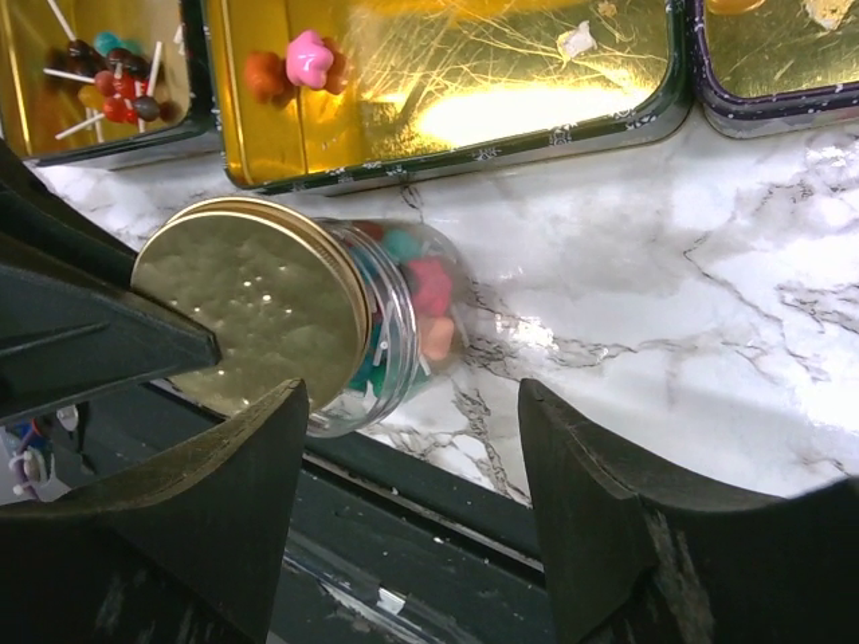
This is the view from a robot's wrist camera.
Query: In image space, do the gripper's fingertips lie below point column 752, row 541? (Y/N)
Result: N.
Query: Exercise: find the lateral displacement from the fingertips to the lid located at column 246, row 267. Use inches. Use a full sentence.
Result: Laterally, the lid located at column 246, row 267 lies away from the gripper tips by 2.1 in to the left.
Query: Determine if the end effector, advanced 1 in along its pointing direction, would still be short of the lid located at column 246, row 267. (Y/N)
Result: Y.
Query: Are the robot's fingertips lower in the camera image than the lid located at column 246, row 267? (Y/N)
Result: Y.
